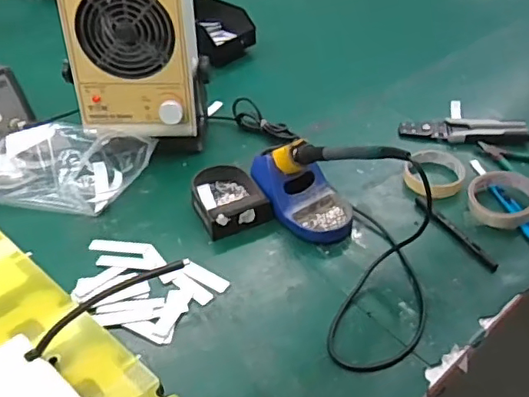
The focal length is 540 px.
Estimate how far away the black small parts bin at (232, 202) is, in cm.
67.4
